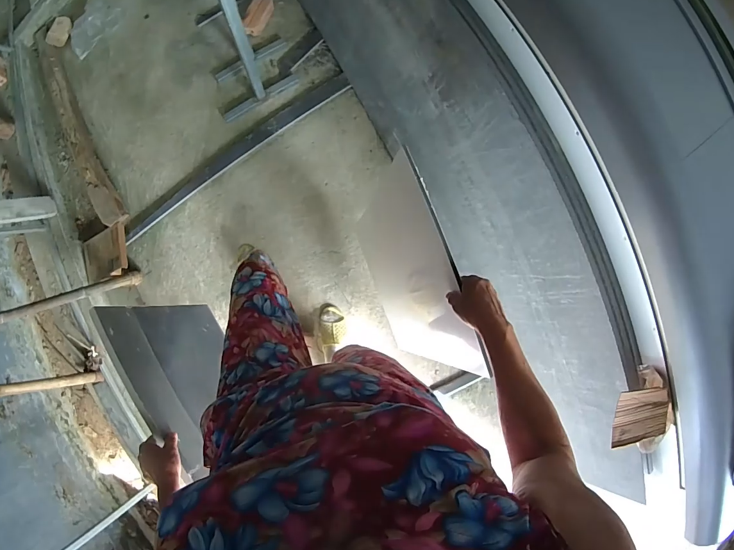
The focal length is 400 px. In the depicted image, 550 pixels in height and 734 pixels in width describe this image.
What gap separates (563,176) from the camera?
28.41 inches

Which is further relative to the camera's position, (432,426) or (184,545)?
(432,426)

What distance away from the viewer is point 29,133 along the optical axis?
969mm

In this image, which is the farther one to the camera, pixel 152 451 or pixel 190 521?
pixel 152 451

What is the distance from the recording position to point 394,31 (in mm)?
874

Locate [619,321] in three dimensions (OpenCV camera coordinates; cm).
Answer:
(55.5, 11.2, 73.9)

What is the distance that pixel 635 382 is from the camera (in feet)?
2.432

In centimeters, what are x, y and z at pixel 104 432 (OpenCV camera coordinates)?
(-99.8, 64.5, 121.1)

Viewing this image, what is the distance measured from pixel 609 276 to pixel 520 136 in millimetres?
350

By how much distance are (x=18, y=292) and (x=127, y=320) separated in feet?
3.390

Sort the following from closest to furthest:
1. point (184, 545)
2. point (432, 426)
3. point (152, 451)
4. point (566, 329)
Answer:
point (184, 545), point (432, 426), point (152, 451), point (566, 329)

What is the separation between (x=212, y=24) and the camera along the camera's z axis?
1.127 metres

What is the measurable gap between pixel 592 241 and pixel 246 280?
688 millimetres

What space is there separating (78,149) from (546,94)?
4.672 ft

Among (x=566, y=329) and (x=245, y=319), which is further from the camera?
(x=566, y=329)

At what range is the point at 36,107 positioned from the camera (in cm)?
102.4

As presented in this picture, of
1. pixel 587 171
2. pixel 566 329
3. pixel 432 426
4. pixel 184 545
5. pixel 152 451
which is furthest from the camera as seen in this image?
pixel 566 329

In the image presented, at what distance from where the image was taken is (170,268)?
1.202 meters

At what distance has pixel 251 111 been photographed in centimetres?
119.2

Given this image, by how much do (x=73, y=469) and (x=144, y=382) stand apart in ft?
3.117

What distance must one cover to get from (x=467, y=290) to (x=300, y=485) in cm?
39.9

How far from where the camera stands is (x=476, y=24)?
2.252ft

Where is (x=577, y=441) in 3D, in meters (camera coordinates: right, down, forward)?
(0.639, 0.509, 0.998)
